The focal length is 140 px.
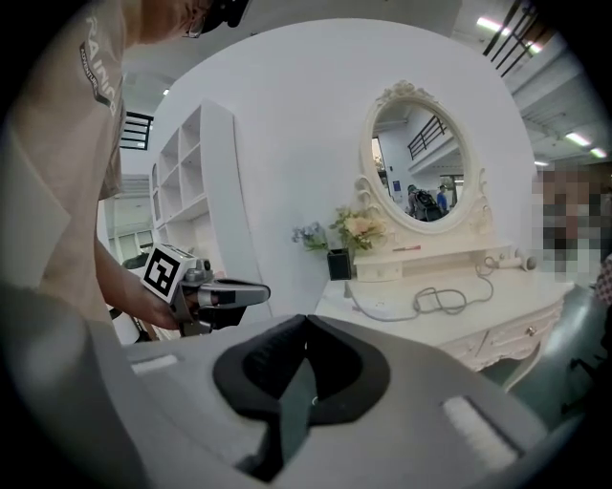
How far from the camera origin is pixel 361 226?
534 millimetres

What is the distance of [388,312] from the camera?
0.362 metres

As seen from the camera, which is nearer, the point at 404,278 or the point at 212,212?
the point at 404,278

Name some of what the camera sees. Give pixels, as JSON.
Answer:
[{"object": "oval mirror", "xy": [421, 176]}]

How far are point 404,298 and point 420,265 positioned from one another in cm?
21.0

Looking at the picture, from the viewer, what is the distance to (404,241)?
1.922 ft

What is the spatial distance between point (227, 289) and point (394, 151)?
825mm

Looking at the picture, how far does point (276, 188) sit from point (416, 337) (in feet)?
2.911

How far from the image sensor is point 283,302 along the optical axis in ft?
3.153

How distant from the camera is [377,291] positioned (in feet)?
1.576

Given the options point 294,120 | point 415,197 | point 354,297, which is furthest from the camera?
point 294,120

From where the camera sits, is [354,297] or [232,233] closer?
[354,297]

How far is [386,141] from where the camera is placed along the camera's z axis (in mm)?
556

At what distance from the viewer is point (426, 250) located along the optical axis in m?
0.518

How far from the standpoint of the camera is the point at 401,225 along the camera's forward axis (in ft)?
1.902

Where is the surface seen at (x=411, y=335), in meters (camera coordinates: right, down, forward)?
(0.250, 0.221, 0.264)

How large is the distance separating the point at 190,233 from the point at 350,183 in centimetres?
141.0

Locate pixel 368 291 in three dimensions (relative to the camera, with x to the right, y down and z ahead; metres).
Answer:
(0.228, 0.179, 0.493)
